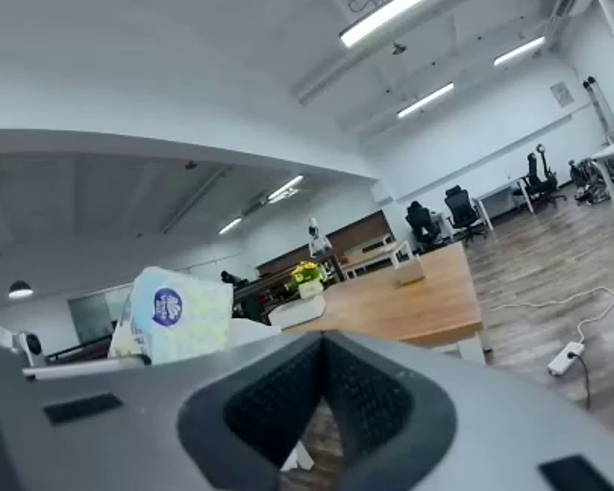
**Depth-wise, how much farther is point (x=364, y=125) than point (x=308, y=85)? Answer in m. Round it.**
Roughly 1.4 meters.

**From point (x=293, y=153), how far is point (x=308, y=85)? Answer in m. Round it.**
~1.5 meters

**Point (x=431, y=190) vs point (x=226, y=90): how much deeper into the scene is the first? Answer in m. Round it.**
3.1 meters, approximately.

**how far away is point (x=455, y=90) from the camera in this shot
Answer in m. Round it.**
Depth: 4.0 meters.

